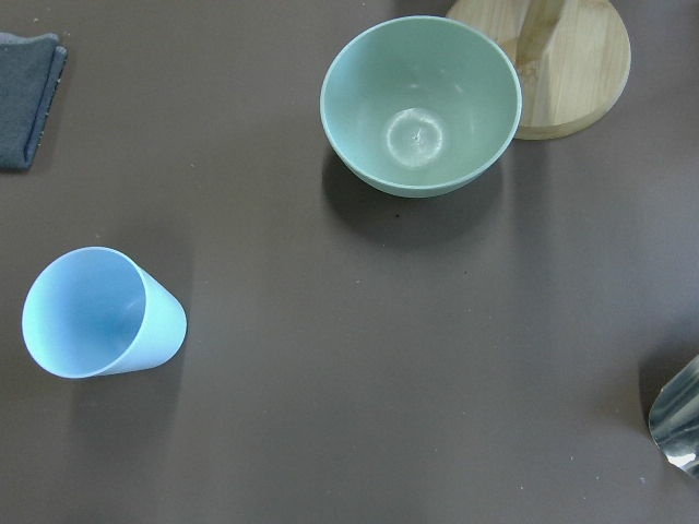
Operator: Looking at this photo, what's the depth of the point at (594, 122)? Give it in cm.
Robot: Estimated at 38.4 centimetres.
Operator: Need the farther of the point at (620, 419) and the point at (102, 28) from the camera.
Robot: I think the point at (102, 28).
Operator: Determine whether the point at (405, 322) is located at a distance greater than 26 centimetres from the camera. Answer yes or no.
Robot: Yes.
